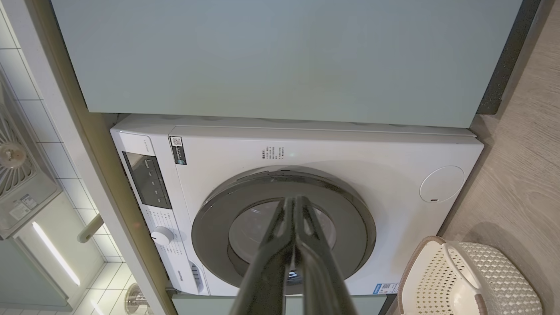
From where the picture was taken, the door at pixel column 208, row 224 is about 61.6 cm away.
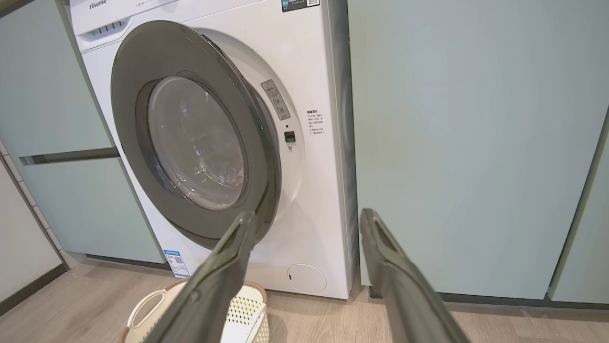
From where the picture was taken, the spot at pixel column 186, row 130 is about 62.5 cm away.
